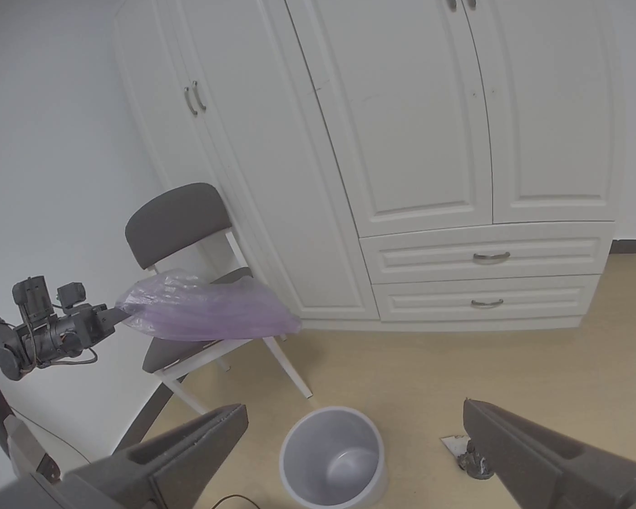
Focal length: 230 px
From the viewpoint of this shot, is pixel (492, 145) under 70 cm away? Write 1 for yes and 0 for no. 1
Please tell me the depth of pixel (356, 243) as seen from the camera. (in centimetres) 75.4 cm.
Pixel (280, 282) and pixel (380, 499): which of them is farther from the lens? Pixel (280, 282).
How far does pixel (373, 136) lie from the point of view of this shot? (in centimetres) 57.3 cm.
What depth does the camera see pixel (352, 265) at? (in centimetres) 80.7 cm.
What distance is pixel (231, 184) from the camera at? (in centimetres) 82.7 cm.
